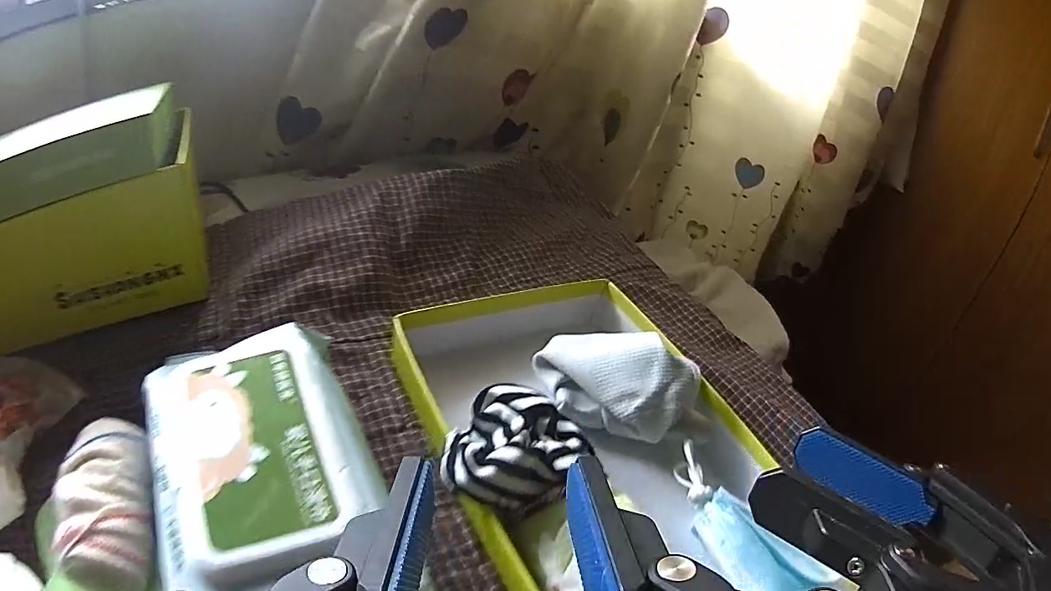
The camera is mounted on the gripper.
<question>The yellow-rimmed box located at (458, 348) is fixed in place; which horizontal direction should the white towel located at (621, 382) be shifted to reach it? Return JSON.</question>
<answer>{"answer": "left"}</answer>
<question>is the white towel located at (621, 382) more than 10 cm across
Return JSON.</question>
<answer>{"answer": false}</answer>
